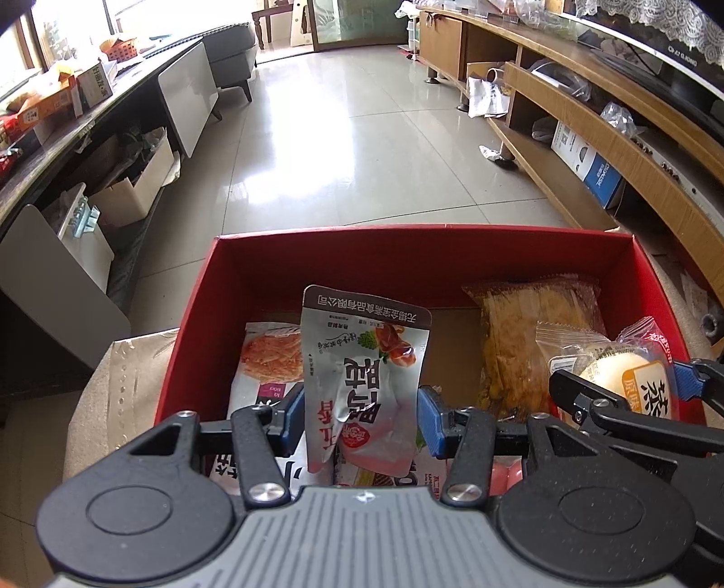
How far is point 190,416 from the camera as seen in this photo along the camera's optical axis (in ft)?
0.280

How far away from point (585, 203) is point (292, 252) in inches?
23.24

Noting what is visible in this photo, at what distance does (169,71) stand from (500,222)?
908 millimetres

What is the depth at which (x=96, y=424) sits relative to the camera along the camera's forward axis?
0.625 feet

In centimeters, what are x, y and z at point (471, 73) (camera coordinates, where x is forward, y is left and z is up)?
(75.2, -30.5, 69.4)

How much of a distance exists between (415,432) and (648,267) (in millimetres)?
175

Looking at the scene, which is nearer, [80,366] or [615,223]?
[80,366]

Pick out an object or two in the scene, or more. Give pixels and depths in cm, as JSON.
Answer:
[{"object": "grey snack pouch", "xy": [362, 362], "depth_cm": 14.9}, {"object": "yellow cracker pack", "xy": [529, 335], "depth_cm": 17.2}, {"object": "red cardboard box", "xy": [407, 258], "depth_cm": 19.3}, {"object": "cake", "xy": [629, 376], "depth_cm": 11.0}]

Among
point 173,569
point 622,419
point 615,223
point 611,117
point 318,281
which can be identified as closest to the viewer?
point 173,569

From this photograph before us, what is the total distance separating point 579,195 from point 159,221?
0.987 metres

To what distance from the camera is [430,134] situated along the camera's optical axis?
90.9cm

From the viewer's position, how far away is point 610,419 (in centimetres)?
8.4

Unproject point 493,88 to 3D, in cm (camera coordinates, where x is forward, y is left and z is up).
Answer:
(70.6, -34.4, 60.5)

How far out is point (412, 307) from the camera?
0.527 ft

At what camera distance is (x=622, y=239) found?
168 mm

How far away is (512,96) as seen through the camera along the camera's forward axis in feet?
2.032

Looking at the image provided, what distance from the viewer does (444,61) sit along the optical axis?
94.6 cm

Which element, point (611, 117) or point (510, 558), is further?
point (611, 117)
